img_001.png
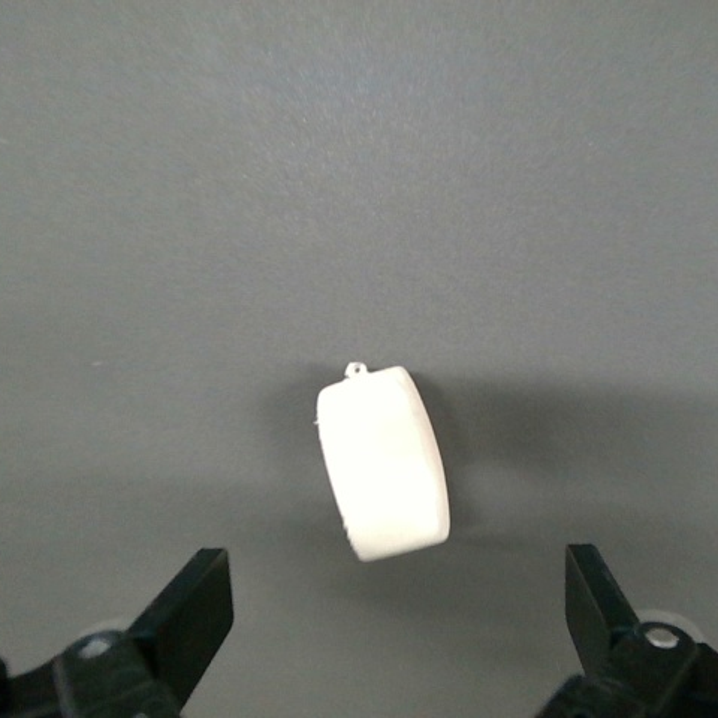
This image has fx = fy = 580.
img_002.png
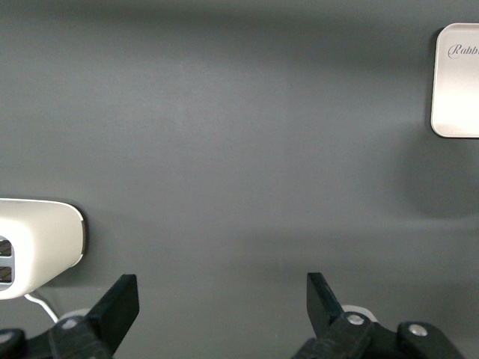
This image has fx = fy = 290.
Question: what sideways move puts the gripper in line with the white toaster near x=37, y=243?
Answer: 30.5 cm to the left

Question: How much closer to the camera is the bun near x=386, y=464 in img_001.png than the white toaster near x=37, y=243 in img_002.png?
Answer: 25.6 cm

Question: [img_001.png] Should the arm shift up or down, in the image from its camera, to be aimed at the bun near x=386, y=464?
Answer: up

